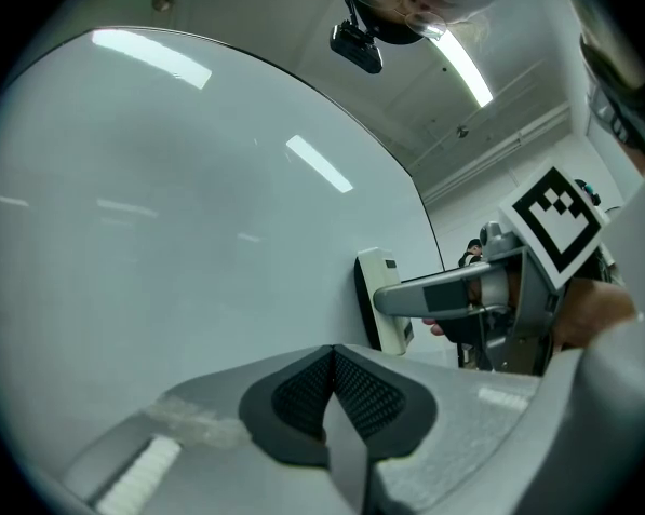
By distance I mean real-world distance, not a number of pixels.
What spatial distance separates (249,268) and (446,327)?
0.189m

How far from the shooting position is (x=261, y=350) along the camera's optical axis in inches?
4.49

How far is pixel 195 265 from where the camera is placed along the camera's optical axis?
0.099m

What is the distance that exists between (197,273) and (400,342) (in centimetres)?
19.3

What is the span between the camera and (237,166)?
138mm

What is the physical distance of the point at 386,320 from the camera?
0.151 m

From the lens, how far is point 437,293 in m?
0.105

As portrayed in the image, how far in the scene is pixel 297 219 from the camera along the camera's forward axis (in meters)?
0.167

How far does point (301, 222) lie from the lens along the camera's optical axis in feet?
0.557

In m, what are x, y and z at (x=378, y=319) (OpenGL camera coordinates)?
(0.056, -0.062, -0.151)

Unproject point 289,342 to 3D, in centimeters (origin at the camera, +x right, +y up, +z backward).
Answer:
(-2.8, -7.2, -12.6)

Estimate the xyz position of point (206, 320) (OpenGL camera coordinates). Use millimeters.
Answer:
(-79, -43, -94)

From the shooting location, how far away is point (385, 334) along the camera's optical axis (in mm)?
150

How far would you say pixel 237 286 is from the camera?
11.4cm
